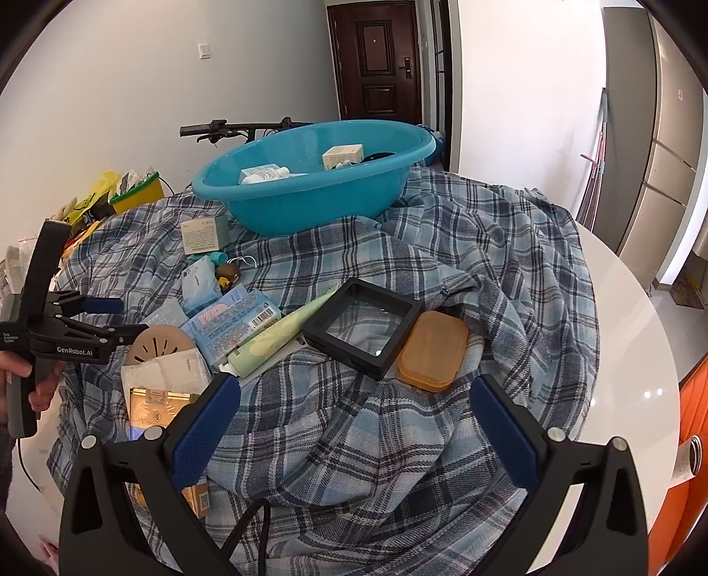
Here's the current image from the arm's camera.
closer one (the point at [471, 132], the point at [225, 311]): point at [225, 311]
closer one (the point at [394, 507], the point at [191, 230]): point at [394, 507]
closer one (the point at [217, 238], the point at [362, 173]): point at [362, 173]
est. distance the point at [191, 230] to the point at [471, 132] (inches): 58
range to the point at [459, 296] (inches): 8
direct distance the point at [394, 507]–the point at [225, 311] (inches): 8
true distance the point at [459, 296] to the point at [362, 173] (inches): 5
